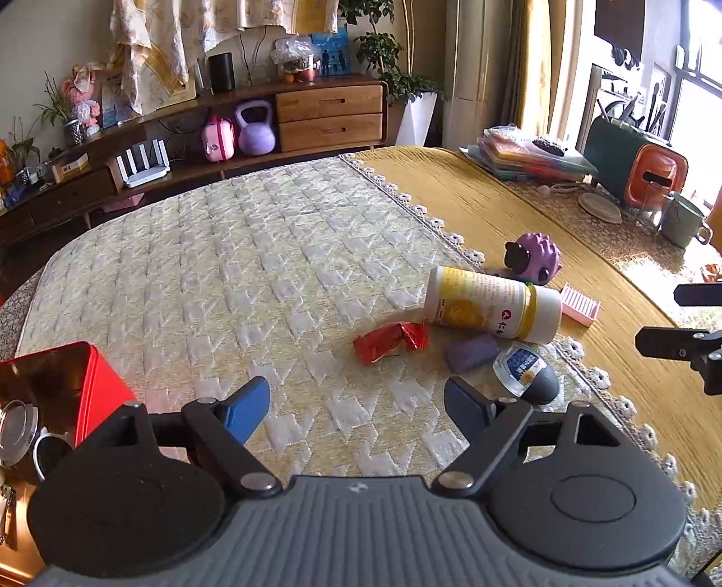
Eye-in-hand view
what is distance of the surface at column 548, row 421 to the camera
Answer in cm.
About 8.1 centimetres from the camera.

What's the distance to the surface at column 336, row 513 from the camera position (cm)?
Maybe 4.9 centimetres.

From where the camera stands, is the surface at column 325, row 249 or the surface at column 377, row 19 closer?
Going with the surface at column 325, row 249.

